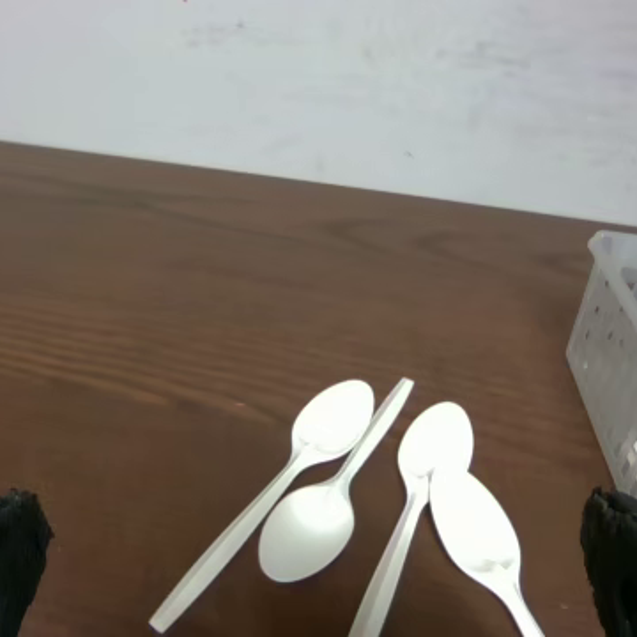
(1) If the wrist camera rolled 180 degrees about its lens axis, on which side of the white utensil handle at (220,554) would the white plastic spoon at (471,521) appear, right or left?
Solution: Left
(2) The arm must reach the white plastic spoon at (471,521), starting from the white utensil handle at (220,554); which direction across the image is that, left or right?
Solution: Right
